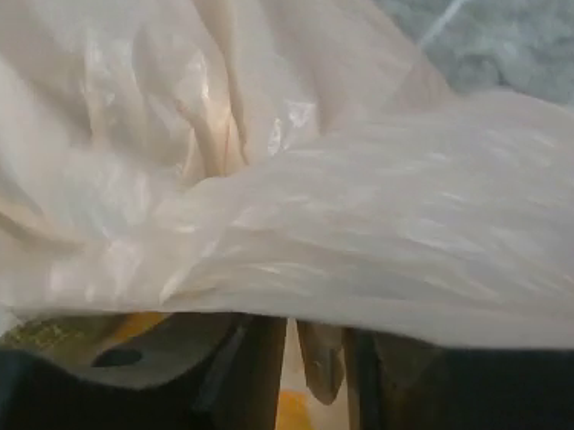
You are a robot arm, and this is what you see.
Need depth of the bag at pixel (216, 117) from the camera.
Depth: 17.1 cm.
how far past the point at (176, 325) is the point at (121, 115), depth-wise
Just about 8.2 cm.
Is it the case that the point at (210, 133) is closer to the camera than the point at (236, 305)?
no
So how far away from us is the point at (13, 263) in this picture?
About 16.8 cm.
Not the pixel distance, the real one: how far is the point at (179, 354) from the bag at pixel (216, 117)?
roughly 10.2 cm
